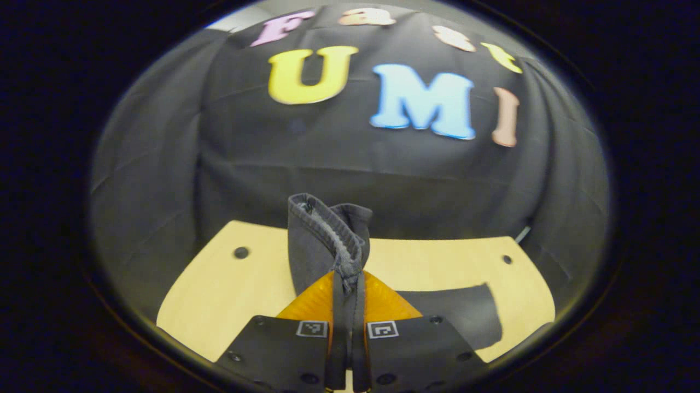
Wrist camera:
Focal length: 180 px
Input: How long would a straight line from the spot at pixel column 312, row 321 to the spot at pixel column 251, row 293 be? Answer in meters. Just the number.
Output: 0.479
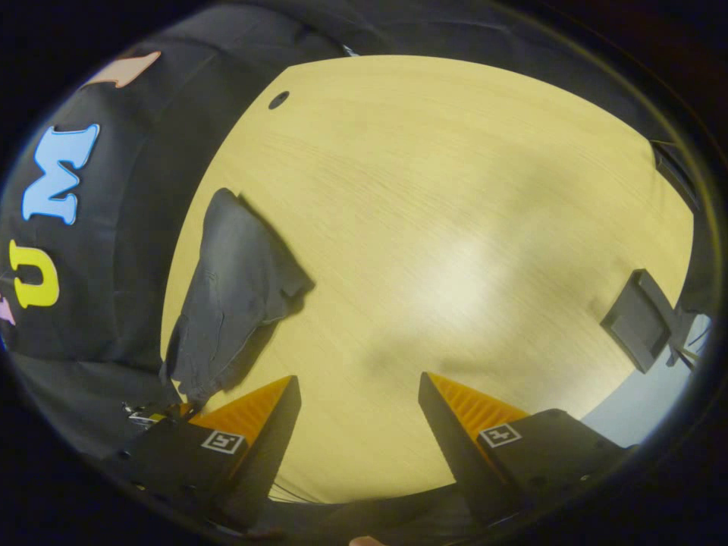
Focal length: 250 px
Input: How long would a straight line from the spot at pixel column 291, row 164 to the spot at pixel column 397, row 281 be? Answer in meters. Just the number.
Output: 0.216
